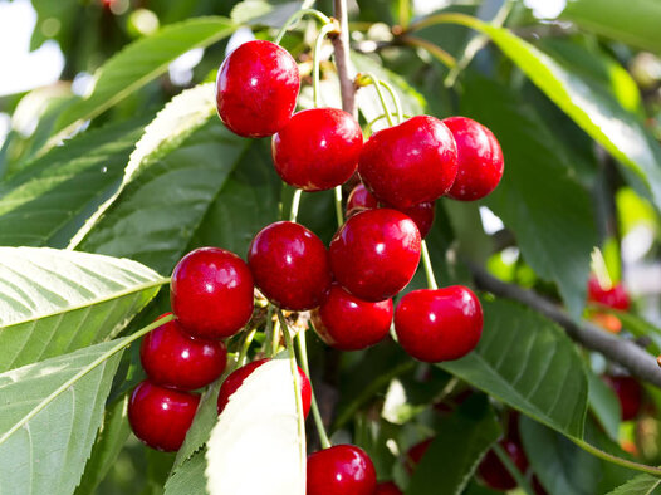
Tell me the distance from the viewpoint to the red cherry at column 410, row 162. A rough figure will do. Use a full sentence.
Measured from the camera, the red cherry at column 410, row 162 is 28 cm away.
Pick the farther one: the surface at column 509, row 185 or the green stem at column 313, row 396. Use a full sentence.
For the surface at column 509, row 185 versus the green stem at column 313, row 396, the deeper object is the surface at column 509, row 185.
